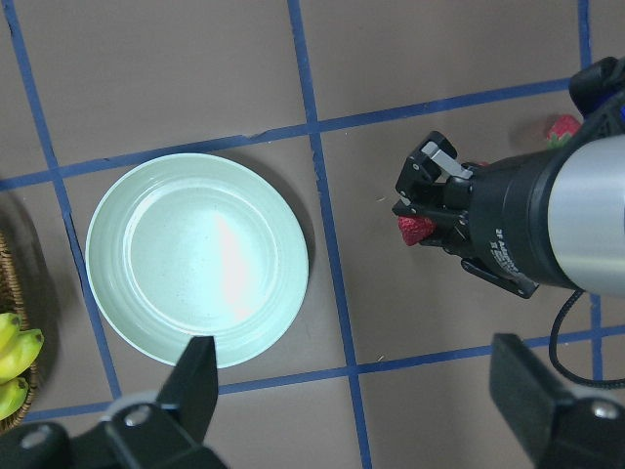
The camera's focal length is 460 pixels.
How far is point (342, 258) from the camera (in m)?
0.43
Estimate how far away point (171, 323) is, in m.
0.44
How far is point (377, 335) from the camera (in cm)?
44.6
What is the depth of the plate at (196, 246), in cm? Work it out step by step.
Physical span: about 19.9 cm
Opposite edges: (86, 253), (308, 266)
Span in the image = sqrt((308 - 86)^2 + (266 - 253)^2) = 222 px
Distance = focal length * physical span / span in the image = 460 * 19.9 / 222 = 41.2 cm
